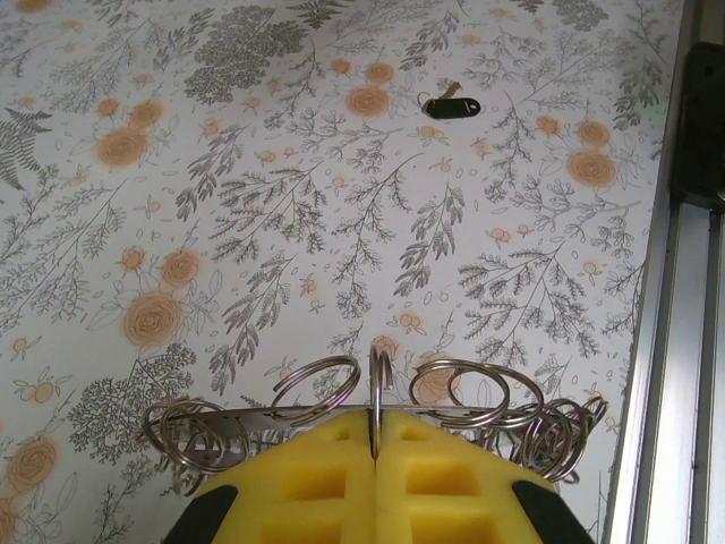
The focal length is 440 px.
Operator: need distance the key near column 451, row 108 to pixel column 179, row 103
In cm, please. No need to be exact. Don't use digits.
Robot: Twenty-five centimetres.
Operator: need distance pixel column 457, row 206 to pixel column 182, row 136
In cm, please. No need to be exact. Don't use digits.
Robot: Twenty-five centimetres.
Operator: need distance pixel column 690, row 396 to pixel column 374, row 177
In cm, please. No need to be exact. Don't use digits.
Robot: Twenty-seven centimetres.
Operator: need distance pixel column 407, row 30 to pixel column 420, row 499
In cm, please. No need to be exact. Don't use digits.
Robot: Forty-eight centimetres.
